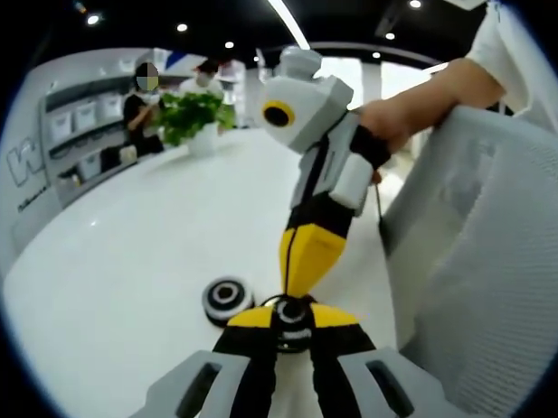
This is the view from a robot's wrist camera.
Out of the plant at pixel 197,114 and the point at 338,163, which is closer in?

The point at 338,163

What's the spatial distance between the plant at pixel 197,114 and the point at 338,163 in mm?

Roughly 706 millimetres

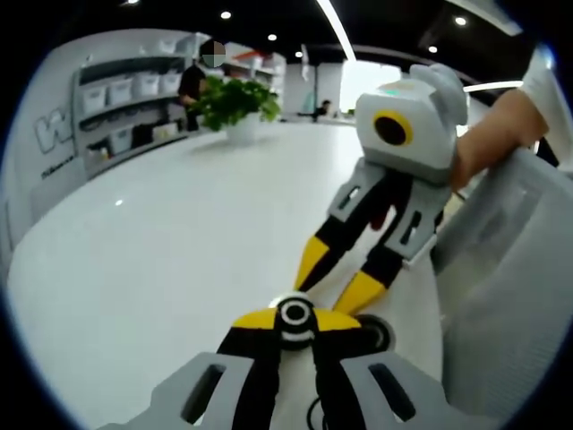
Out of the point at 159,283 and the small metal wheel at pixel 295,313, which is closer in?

The small metal wheel at pixel 295,313

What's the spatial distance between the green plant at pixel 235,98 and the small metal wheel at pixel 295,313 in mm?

Roughly 712 millimetres

